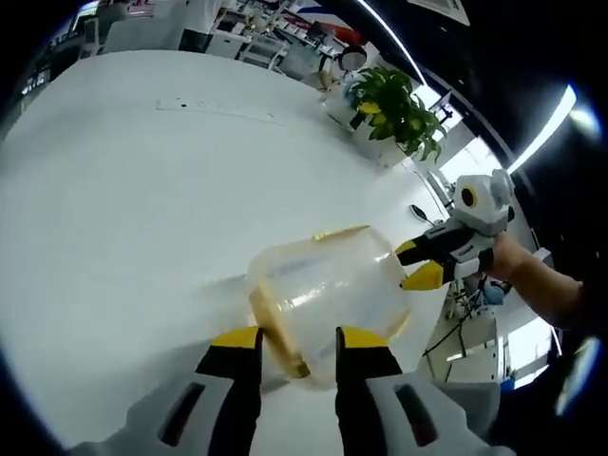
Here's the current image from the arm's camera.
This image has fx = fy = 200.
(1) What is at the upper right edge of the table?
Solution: It is a leafy green plant in a pot.
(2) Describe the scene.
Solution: Two grippers with yellow-tipped fingers are at a clear container on a big white surface, and a person's arm is visible behind the one on the right. A leafy plant stands near the far edge. The room beyond has a dark ceiling, bright strip lights and some cluttered work areas.
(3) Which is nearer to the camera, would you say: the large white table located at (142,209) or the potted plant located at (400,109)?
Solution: It looks like the large white table is nearer.
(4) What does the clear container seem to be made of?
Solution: Translucent plastic
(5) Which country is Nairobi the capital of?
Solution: Nairobi is the capital of Kenya.
